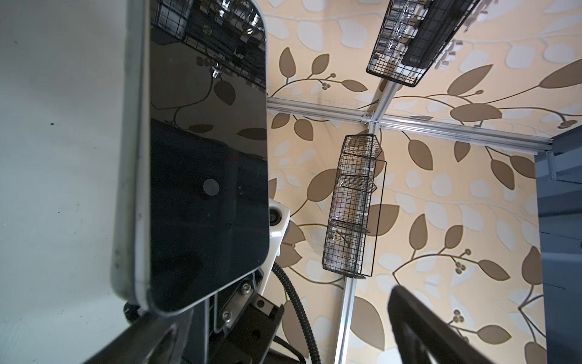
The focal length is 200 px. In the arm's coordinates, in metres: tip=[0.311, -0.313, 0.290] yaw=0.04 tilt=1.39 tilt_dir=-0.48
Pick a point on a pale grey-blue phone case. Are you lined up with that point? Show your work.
Pale grey-blue phone case: at (128, 158)
Going straight down, the gripper lands at: (236, 283)
Error right in the image ≈ 0.018 m (measured in the arm's xy plane; from this camera angle, the point appears left of the landing spot)
Error up in the image ≈ 0.057 m
Image right, in the arm's axes = (cos(yaw), sin(yaw)) = (cos(0.04), sin(0.04)) = (0.999, 0.040)
Image up, in the arm's axes = (-sin(yaw), cos(yaw)) = (-0.040, 0.999)
Move = error right × image right + error up × image up = 0.018 × (0.999, 0.040) + 0.057 × (-0.040, 0.999) = (0.016, 0.058) m
Target = tip + move = (0.311, -0.313) + (0.016, 0.058) = (0.327, -0.255) m
Length of the move = √(0.016² + 0.058²) = 0.060 m
Lined up (within 0.02 m)? 0.060 ≥ 0.02, so no
